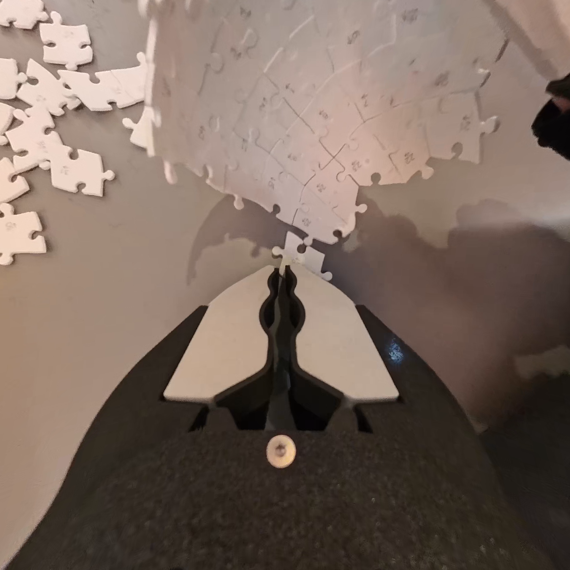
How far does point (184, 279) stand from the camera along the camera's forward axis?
0.460ft

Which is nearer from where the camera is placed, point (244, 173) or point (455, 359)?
point (244, 173)

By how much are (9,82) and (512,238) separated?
338mm

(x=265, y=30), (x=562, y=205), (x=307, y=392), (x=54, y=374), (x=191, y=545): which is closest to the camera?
(x=191, y=545)

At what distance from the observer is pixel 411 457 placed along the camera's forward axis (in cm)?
4.8

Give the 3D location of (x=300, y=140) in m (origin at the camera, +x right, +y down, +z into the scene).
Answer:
(0.009, -0.078, 0.129)

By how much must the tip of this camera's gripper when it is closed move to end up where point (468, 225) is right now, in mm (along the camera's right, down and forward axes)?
(129, -32, 22)

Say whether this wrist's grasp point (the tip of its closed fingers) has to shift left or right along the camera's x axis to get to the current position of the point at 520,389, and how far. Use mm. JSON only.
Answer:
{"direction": "right", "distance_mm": 150}

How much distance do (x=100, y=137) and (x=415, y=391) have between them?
0.21 meters

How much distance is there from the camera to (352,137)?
5.04 inches

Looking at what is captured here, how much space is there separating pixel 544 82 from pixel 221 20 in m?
0.27

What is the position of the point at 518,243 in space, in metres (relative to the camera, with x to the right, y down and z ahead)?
(0.164, -0.029, 0.167)

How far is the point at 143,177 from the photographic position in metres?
0.15

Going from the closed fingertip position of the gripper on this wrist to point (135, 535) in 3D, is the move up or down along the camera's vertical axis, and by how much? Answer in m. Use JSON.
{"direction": "down", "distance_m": 0.050}

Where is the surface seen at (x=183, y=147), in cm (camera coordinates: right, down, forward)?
(-4.0, -5.4, 9.5)

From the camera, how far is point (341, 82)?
0.11 metres

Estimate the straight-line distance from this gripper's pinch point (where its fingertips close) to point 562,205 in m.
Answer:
0.21

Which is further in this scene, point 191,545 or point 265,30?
point 265,30

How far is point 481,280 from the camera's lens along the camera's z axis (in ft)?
0.53

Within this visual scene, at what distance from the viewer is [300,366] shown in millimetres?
71

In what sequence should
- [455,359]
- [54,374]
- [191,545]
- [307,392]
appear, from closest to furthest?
[191,545], [307,392], [54,374], [455,359]

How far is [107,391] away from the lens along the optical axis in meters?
0.13

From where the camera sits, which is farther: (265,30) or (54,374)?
(54,374)

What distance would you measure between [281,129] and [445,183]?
4.87 inches

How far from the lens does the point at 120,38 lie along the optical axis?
0.522 ft

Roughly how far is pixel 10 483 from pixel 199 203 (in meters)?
0.17

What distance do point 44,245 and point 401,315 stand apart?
21.1 centimetres
